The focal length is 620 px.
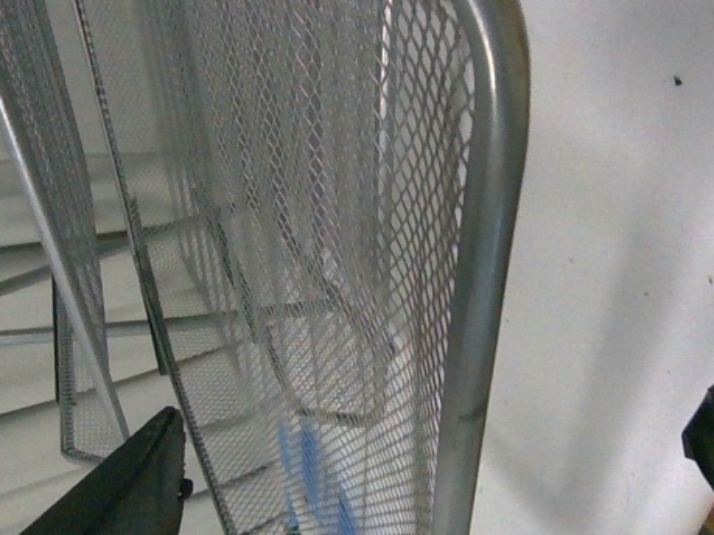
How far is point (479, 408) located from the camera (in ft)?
0.30

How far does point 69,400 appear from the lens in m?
0.32

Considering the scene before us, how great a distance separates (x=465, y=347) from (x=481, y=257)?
0.01 m

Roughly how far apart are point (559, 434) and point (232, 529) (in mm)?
143

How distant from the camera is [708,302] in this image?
157 mm

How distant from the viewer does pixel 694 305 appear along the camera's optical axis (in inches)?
6.36

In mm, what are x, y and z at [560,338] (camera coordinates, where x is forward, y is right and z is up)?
(218, 72, -25)

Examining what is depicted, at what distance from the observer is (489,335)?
0.278ft

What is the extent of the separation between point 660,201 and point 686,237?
0.01 metres

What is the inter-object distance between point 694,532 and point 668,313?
0.250 ft

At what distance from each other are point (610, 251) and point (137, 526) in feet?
0.50

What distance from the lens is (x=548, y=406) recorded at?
0.23m

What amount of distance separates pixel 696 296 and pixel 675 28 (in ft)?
0.22

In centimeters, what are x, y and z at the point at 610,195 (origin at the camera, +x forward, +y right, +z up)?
(18.1, 7.5, 2.1)

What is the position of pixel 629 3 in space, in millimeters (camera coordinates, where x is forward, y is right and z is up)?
(160, 71, 69)

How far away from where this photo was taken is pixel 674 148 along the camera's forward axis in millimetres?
157

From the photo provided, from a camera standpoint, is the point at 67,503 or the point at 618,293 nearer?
the point at 67,503

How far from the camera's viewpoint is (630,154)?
0.560 ft

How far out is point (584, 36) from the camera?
6.98 inches

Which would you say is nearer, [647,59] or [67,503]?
[67,503]
